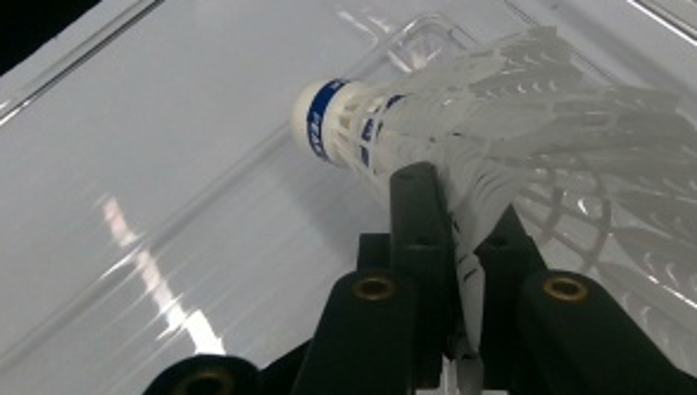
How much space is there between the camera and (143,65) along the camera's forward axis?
0.241 m

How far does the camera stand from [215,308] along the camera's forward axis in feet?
0.613

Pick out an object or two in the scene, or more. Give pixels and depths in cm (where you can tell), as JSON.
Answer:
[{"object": "bin", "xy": [74, 205], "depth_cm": 22.2}, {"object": "white plastic shuttlecock", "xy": [515, 148]}]

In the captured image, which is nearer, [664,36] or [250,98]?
[664,36]

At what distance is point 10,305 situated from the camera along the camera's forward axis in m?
0.212

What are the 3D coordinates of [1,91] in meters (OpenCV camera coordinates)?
(-0.164, -0.050, 0.261)

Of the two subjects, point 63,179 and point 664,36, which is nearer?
point 664,36

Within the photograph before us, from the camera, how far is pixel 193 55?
235mm

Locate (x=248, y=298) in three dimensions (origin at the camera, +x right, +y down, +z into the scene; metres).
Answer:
(-0.034, 0.035, 0.185)

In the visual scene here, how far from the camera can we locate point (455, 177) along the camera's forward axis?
0.106m

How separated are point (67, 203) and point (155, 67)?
0.069 metres

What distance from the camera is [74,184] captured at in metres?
0.226

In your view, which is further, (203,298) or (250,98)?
(250,98)

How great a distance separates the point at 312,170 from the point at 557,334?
14.4 centimetres

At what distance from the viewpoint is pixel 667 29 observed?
179mm

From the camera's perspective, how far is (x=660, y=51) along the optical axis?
177 millimetres

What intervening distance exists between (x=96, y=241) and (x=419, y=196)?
0.530 ft
